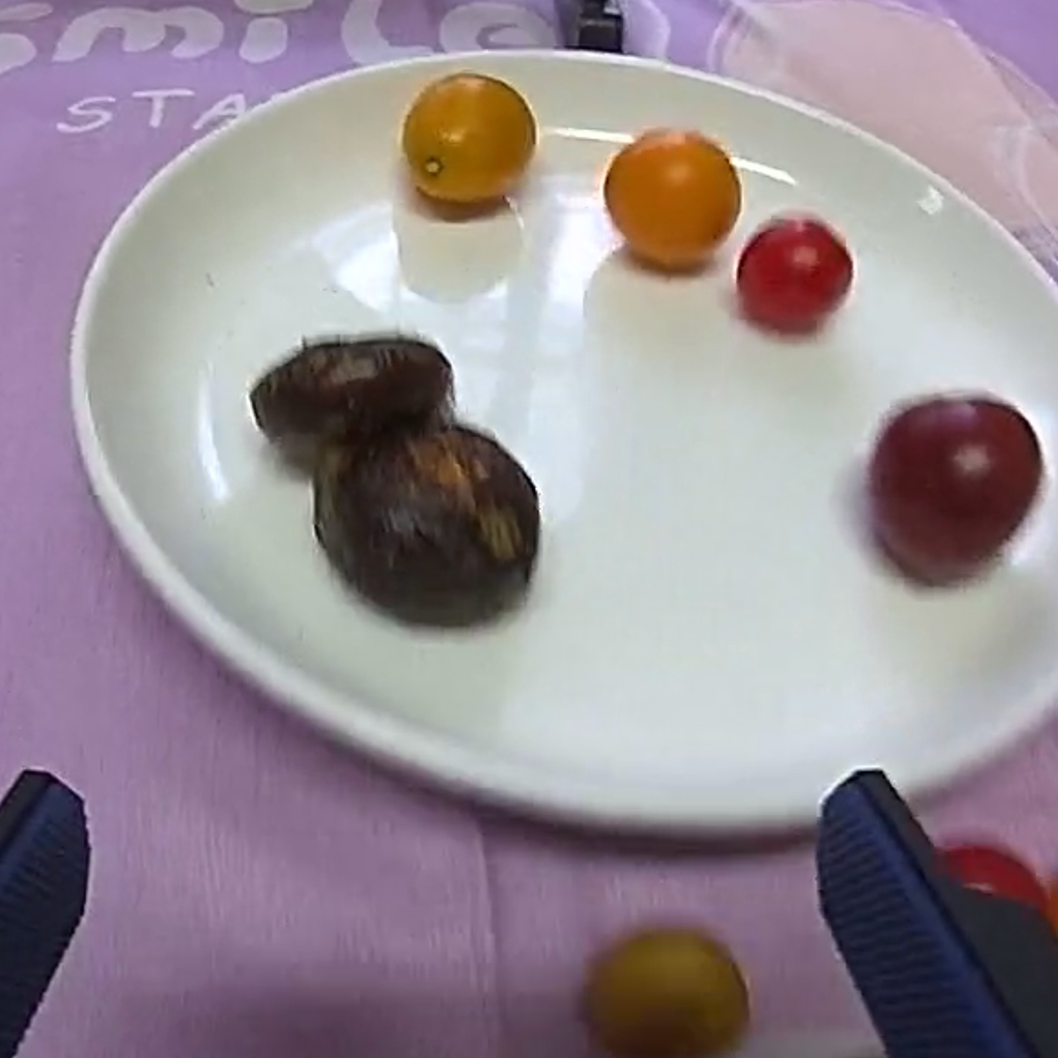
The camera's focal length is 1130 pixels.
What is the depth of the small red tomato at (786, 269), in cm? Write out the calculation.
Actual size ≈ 3.0 cm
Edges: (752, 236), (831, 314)
Size in pixels = √((831 - 752)² + (314 - 236)²) = 111 px
Distance from the camera = focal length · actual size / size in pixels = 1130 · 3.0 / 111 = 30.5 cm
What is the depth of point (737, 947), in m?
0.193
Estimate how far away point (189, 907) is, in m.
0.193
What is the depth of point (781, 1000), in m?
0.187
